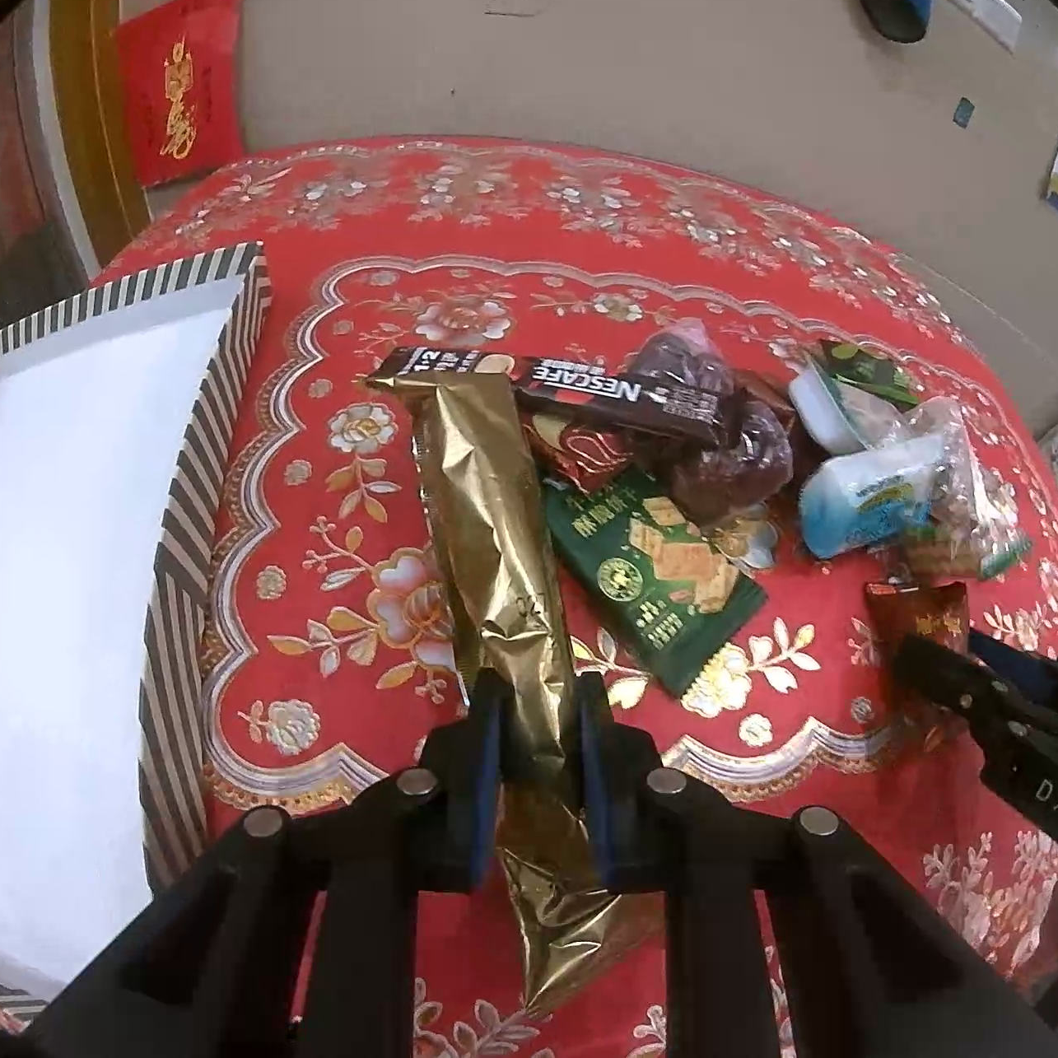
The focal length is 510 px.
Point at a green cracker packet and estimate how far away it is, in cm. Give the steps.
Location: (654, 581)
Edge pixels: (561, 483), (722, 647)
Span in pixels = √((722 − 561)² + (647 − 483)²) = 230 px
Actual span ≈ 7.7 cm
Distance = focal length × actual span / span in pixels = 510 × 7.7 / 230 = 17.1 cm
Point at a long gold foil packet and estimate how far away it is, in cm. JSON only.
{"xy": [498, 515], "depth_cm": 11.6}
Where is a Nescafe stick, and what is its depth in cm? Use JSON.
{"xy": [605, 392], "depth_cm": 16.6}
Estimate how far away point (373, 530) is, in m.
0.164
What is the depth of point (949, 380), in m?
0.303
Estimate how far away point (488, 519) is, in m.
0.116
